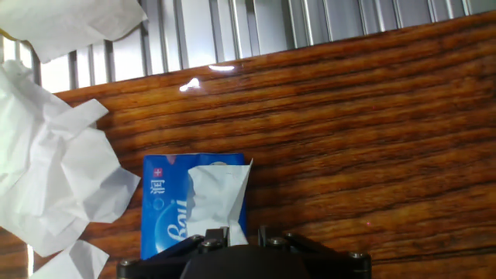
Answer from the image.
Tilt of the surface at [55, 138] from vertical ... 64 deg
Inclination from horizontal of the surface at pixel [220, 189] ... 26 deg
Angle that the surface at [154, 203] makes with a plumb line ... 80 deg
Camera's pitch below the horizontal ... 83 deg
